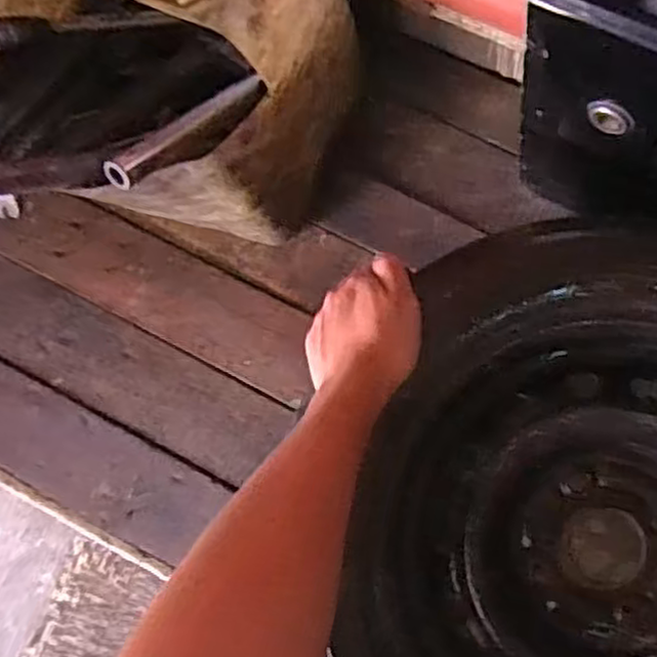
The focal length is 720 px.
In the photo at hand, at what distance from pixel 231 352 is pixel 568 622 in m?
0.428

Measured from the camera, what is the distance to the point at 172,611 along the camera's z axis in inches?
12.40

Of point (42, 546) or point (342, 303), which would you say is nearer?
point (342, 303)

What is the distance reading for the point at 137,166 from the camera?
60.1cm

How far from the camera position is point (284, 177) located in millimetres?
728

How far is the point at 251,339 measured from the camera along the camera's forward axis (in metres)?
0.781

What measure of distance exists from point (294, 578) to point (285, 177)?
462 mm

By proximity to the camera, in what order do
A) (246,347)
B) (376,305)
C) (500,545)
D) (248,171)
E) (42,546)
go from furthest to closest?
(42,546), (246,347), (248,171), (500,545), (376,305)

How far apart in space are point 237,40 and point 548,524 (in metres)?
0.447

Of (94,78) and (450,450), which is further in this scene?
(94,78)

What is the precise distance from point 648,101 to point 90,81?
1.598 feet

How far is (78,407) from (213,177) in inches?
12.16

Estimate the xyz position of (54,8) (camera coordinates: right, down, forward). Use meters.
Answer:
(-0.248, -0.300, 0.759)

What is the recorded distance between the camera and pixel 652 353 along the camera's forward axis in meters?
0.570

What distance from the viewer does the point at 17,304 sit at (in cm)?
84.7

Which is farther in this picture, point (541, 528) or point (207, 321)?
point (207, 321)

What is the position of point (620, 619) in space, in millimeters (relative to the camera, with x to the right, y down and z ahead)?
(238, 238, 543)

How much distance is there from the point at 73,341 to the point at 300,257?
25.6cm

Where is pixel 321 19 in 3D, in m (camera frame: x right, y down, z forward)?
(0.000, -0.265, 0.649)

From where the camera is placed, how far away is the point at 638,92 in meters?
0.524

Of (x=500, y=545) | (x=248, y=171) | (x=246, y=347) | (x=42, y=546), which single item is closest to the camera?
(x=500, y=545)

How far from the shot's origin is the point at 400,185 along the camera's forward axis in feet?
2.556

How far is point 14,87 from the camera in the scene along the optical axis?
2.132 feet
